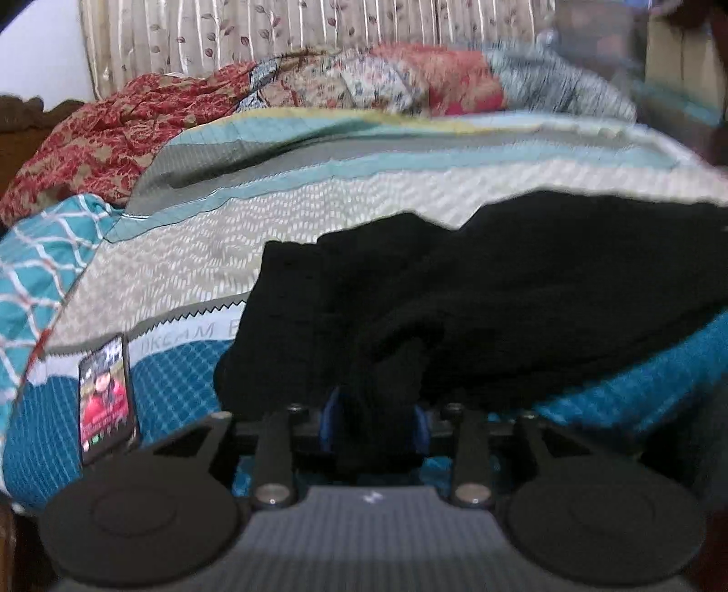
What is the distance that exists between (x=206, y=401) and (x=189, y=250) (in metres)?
0.275

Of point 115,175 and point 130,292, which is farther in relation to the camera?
point 115,175

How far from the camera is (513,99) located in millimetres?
688

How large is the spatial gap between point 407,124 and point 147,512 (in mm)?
743

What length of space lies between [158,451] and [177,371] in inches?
8.79

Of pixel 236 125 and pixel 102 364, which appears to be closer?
pixel 102 364

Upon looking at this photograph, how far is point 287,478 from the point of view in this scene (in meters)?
0.063

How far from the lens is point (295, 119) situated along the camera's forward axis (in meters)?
0.633

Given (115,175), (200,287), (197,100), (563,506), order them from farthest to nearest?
1. (197,100)
2. (115,175)
3. (200,287)
4. (563,506)

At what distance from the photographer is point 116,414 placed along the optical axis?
0.233 meters

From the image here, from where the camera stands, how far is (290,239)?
1.243 feet

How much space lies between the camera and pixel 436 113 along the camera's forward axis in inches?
26.78

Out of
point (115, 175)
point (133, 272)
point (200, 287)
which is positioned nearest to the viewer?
point (200, 287)

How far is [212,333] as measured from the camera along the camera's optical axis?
28.7 centimetres

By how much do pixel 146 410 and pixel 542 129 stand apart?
0.835m

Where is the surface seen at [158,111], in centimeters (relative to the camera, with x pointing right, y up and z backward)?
(-62.6, 58.6, -71.2)

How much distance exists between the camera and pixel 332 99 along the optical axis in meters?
0.637

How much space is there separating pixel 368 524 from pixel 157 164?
850 mm

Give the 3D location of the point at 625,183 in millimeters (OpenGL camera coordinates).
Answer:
(413, 209, -407)

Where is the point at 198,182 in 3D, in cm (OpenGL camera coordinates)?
(-37.5, 28.0, -62.2)

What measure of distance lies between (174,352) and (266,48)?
4.168 feet

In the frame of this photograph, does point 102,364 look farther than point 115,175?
No

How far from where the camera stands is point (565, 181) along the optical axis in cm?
42.6
